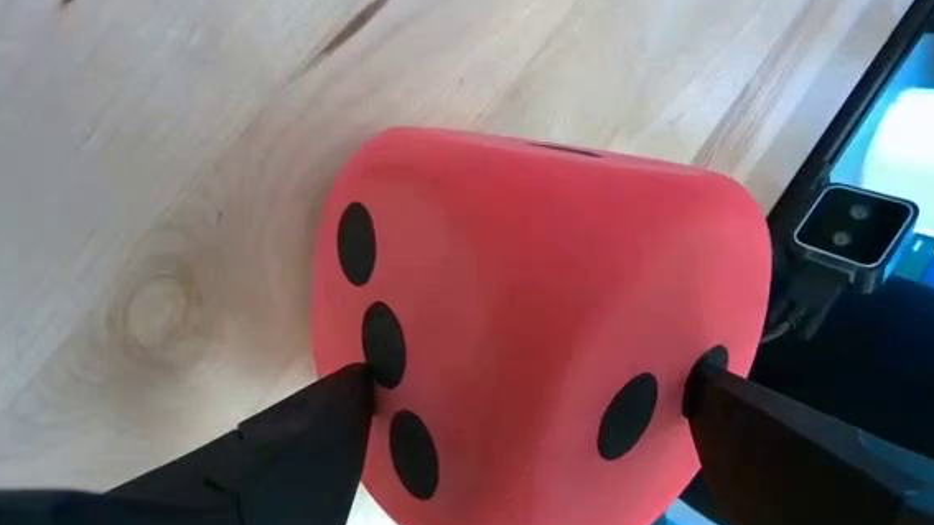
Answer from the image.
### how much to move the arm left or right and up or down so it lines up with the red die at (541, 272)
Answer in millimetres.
Shift 1 millimeter to the right and 30 millimeters up.

